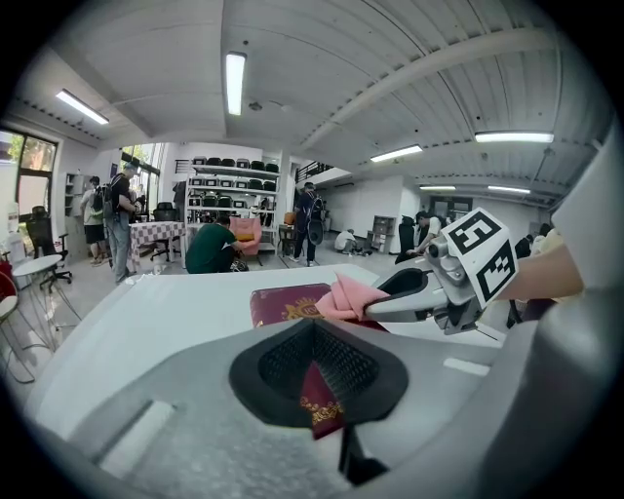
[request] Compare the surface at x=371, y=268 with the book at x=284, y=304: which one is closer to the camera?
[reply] The book at x=284, y=304.
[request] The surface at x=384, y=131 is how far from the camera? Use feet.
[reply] Roughly 7.8 ft.
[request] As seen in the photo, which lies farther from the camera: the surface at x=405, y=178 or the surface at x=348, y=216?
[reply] The more distant is the surface at x=348, y=216.
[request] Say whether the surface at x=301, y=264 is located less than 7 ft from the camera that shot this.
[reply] Nope.
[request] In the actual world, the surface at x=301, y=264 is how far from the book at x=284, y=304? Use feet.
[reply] Estimated: 9.3 ft.
